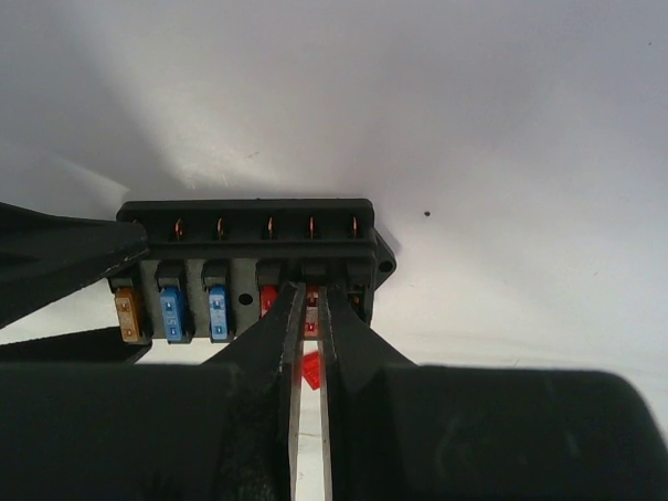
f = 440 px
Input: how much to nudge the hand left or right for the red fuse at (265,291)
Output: Left by 0.5 in.
